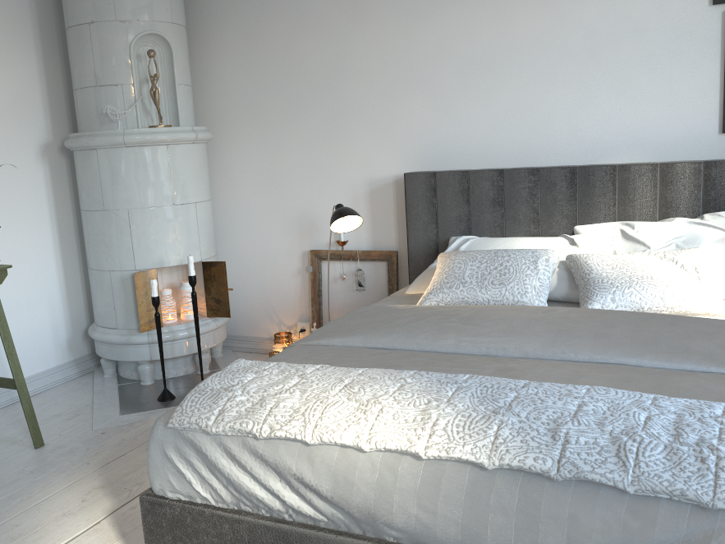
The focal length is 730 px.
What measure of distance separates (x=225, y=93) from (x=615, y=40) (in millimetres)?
2126

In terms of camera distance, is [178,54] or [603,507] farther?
[178,54]

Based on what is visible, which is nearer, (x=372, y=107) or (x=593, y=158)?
(x=593, y=158)

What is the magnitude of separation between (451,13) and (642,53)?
91 centimetres

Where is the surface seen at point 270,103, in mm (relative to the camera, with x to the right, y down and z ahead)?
(-515, -944, 4067)

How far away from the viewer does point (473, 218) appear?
11.6ft

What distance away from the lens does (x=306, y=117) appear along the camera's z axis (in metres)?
3.99

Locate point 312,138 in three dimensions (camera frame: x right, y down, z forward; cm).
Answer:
(-28, -73, 400)

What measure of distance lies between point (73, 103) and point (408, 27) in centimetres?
194

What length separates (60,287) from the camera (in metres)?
4.04

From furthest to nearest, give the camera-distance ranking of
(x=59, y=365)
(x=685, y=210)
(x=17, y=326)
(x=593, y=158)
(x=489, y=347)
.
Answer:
1. (x=59, y=365)
2. (x=17, y=326)
3. (x=593, y=158)
4. (x=685, y=210)
5. (x=489, y=347)

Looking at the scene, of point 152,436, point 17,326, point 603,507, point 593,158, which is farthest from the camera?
point 17,326

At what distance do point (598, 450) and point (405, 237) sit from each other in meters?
2.47

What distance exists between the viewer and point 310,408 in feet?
5.80

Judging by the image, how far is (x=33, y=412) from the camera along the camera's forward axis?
3.13m

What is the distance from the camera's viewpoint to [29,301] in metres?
3.86

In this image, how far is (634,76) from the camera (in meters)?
3.26

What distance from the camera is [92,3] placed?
3578 millimetres

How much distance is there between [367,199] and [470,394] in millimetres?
2310

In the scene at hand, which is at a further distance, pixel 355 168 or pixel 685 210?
pixel 355 168

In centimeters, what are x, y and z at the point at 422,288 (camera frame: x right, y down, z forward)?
(26, 7, 322)

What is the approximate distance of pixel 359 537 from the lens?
66.2 inches

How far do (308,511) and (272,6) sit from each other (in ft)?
9.94
